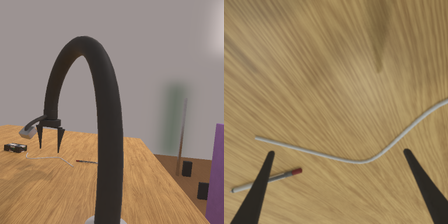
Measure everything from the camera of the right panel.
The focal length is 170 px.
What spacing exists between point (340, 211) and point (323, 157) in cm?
21.1

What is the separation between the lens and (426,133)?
7.84 inches

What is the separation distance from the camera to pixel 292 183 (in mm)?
272

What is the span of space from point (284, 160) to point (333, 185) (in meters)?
0.101

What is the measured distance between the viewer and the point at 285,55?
12.8cm

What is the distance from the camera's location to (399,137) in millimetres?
197

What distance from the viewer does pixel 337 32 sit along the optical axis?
0.390 ft

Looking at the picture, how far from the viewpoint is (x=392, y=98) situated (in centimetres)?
16.2

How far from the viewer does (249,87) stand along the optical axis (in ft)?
0.475

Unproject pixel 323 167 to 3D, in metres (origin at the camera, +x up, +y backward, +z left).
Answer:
(-0.078, -0.241, 0.018)

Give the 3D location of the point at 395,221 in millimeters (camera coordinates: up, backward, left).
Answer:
(-266, -426, -143)

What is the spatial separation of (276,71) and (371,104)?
0.298ft

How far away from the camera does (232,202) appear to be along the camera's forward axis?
0.319 metres

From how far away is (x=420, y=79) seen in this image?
150 millimetres

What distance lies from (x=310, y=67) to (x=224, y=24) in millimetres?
65

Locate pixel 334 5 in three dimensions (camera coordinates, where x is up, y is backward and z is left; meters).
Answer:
(0.067, -0.108, 0.001)
